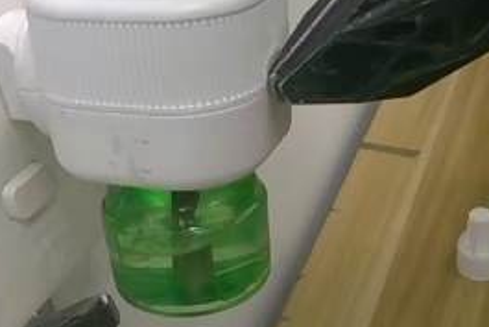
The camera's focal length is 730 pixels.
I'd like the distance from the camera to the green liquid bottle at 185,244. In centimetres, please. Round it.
about 17 cm
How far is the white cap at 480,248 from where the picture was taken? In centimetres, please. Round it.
about 42 cm
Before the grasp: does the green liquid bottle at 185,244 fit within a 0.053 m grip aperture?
yes
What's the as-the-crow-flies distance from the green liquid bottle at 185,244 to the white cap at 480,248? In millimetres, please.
about 284 mm
